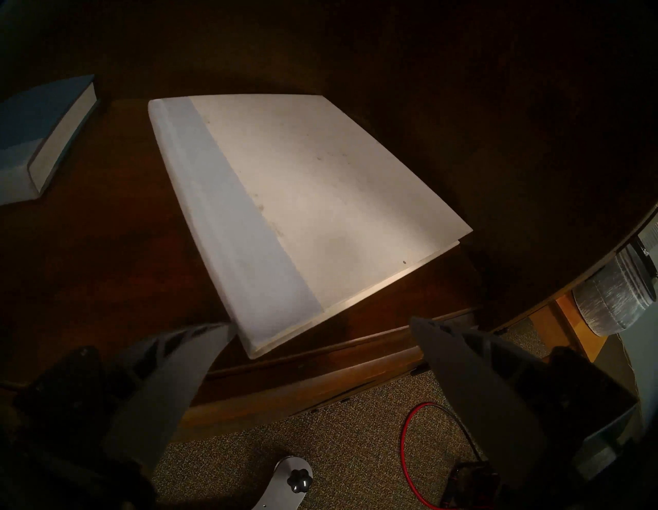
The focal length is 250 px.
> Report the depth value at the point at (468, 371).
7.1 cm
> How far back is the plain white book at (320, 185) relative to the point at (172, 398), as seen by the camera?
10.9 cm
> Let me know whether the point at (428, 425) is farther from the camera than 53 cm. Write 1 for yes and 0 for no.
1
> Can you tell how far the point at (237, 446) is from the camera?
64.7 cm
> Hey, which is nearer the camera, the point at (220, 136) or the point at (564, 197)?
the point at (564, 197)
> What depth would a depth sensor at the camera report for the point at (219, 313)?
12.5 cm
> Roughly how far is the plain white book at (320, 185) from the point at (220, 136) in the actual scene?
8.7 cm
